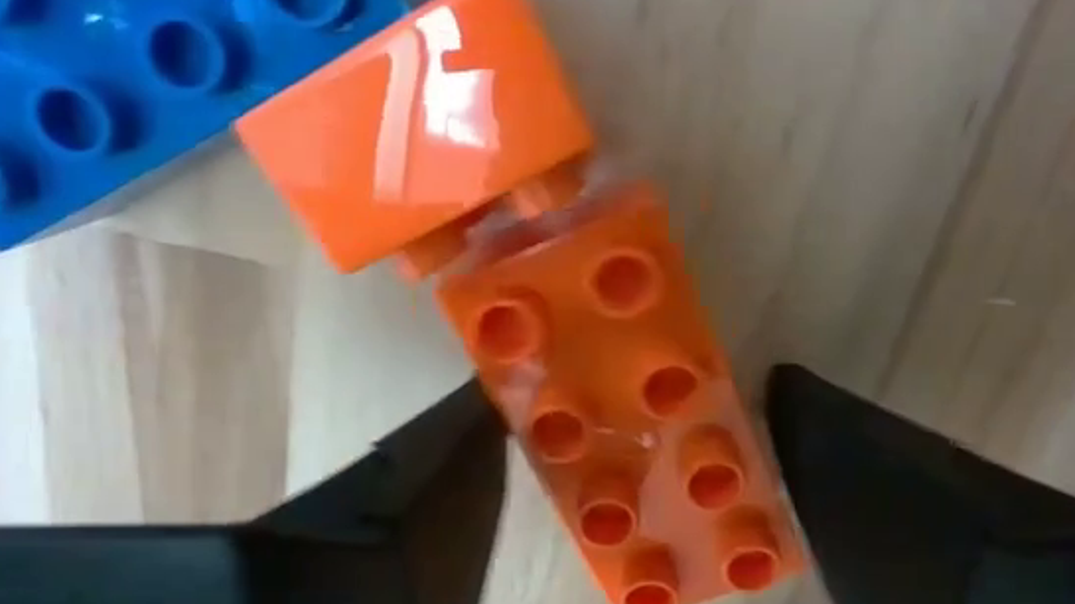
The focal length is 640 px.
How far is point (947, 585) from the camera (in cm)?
6.3
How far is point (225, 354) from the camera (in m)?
0.099
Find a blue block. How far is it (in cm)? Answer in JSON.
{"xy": [129, 32], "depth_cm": 6.5}
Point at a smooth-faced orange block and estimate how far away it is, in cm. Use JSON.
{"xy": [430, 123], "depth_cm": 5.5}
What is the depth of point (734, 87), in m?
0.083
